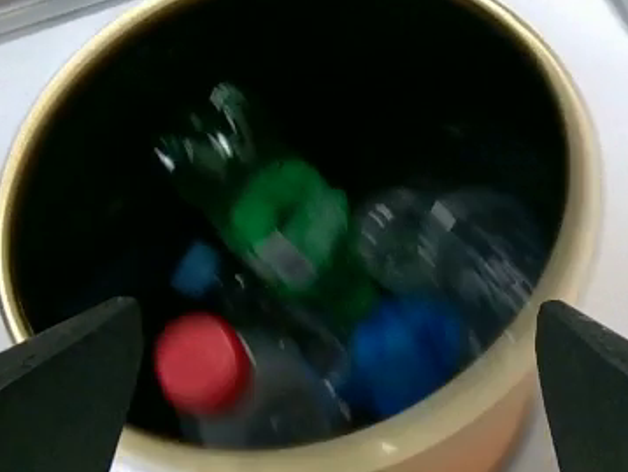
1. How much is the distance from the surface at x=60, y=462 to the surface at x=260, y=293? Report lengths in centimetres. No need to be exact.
28 cm
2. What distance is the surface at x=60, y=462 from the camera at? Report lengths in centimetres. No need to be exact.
11 cm
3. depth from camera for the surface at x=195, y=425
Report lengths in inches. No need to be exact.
10 in
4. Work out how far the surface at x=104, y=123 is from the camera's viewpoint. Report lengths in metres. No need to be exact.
0.32 m
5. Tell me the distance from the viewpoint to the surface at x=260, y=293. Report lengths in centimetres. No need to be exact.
39 cm
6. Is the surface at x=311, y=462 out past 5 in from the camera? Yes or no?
Yes
